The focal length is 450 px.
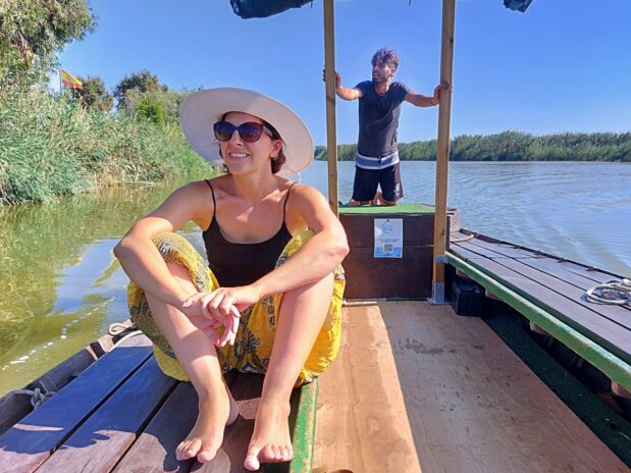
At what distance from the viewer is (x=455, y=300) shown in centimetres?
287

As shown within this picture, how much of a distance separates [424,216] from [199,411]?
205cm

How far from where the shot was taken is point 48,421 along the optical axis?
1360 millimetres

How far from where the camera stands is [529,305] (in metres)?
1.87

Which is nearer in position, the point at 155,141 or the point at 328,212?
the point at 328,212

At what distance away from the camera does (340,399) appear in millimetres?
1896

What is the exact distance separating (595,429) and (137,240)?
1734 mm

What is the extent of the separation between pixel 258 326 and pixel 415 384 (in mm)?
854

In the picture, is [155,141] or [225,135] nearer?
[225,135]

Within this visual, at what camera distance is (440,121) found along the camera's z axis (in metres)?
2.77

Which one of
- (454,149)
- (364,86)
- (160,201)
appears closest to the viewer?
(364,86)

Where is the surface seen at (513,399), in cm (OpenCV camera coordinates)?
(80, 66, 183)

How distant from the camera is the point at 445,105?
2.73 metres

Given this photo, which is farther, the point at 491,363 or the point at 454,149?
the point at 454,149

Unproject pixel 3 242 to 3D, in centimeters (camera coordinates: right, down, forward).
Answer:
(-432, 8, 632)

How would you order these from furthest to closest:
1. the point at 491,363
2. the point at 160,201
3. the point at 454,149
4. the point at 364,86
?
the point at 454,149
the point at 160,201
the point at 364,86
the point at 491,363

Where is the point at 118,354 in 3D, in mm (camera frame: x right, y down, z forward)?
(-853, 510, 1973)

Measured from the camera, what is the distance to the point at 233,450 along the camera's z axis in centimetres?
120

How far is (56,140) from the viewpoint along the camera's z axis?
1145cm

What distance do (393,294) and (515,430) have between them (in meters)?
1.44

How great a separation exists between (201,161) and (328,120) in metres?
22.5

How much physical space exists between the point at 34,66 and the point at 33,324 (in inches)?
444

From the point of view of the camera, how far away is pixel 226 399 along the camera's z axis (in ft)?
4.19
